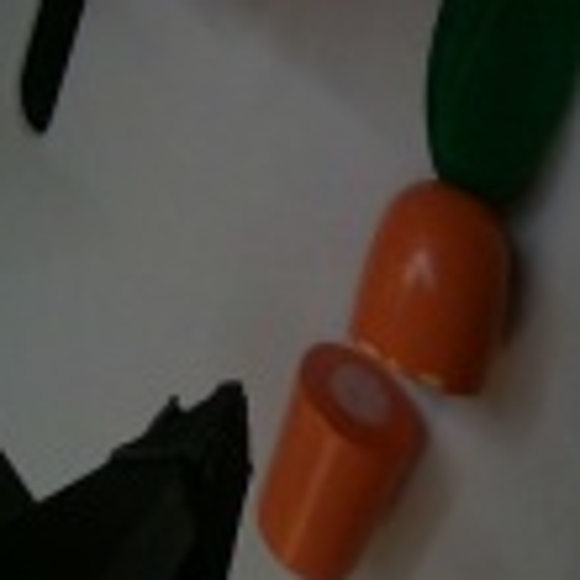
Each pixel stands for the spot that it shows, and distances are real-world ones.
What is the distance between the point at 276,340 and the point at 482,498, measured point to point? 8 cm
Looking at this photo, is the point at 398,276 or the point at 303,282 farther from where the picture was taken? the point at 303,282
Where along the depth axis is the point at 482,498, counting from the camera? 23 cm
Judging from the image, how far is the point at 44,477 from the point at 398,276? 19 cm
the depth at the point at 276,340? 27 cm
